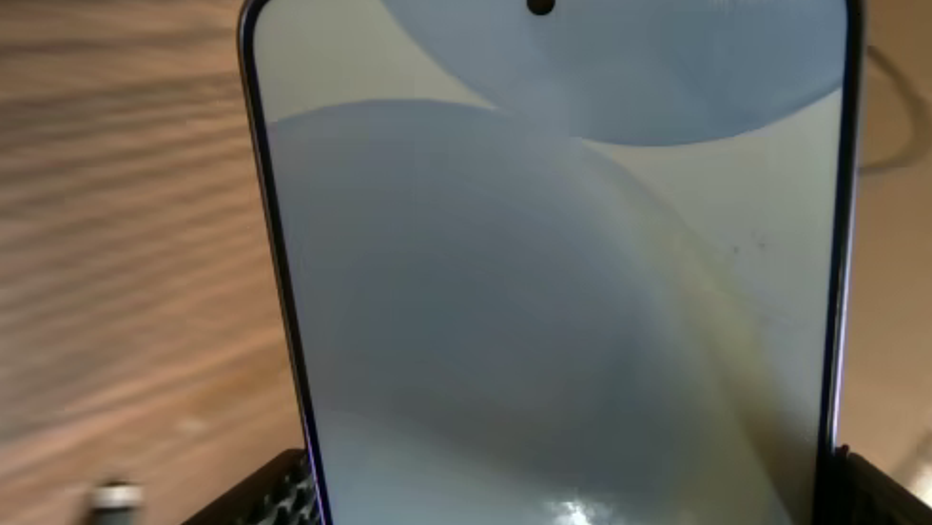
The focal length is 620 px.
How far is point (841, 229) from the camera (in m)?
0.08
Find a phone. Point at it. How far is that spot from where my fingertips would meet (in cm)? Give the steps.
Where the fingertips would meet: at (547, 486), depth ~ 9.5 cm
Phone: at (554, 122), depth ~ 7.5 cm
Forward = object depth - fingertip depth = 7.5 - 9.5 = -2.0 cm
Right of the fingertips ~ 0.1 cm
Down from the fingertips ~ -5.1 cm
Distance = sqrt(forward**2 + right**2 + down**2) = sqrt((-2.0)**2 + 0.1**2 + (-5.1)**2) = 5.5 cm
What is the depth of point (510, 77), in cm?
7.4
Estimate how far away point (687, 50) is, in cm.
7.2
